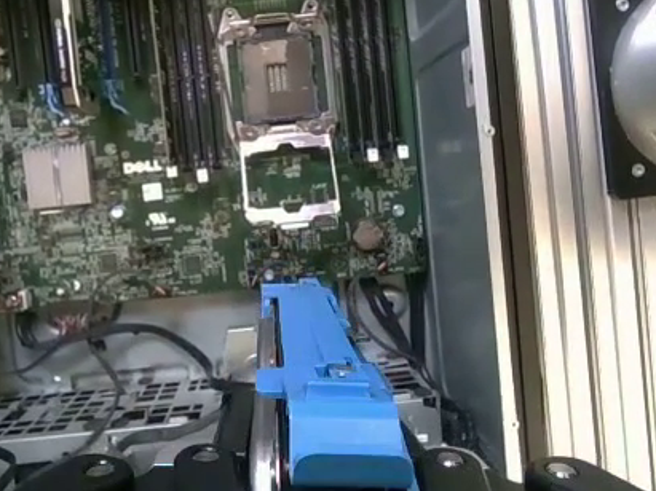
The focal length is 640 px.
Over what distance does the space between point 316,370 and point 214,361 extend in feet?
1.11

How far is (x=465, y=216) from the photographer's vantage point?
13.63 inches

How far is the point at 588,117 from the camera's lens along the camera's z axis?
486mm

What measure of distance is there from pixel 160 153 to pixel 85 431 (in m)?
0.19

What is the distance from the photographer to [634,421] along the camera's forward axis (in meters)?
0.51

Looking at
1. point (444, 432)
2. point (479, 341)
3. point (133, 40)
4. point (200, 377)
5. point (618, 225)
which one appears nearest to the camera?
point (479, 341)

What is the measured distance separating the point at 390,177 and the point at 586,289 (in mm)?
176

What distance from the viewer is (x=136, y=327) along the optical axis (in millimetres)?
442

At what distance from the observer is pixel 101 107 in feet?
1.38

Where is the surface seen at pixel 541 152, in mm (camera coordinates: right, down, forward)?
(158, -70, 488)

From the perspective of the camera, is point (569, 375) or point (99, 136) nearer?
point (99, 136)

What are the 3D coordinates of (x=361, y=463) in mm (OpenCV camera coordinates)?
(5, 34, 101)

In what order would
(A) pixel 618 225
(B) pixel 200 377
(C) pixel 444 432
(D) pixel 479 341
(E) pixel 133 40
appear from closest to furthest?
(D) pixel 479 341
(C) pixel 444 432
(E) pixel 133 40
(B) pixel 200 377
(A) pixel 618 225

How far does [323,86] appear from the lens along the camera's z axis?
43.5cm

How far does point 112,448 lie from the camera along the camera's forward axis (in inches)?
13.97

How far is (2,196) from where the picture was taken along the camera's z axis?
419mm

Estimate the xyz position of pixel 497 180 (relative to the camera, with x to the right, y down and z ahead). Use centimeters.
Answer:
(7.9, -3.1, 30.6)

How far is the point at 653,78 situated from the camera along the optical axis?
44.4 cm

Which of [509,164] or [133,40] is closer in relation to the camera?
[509,164]

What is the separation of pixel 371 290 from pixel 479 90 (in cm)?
20.5

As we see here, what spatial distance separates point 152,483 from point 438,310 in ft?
1.19

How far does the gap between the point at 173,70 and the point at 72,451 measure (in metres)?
0.25

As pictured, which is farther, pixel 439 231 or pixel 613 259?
pixel 613 259
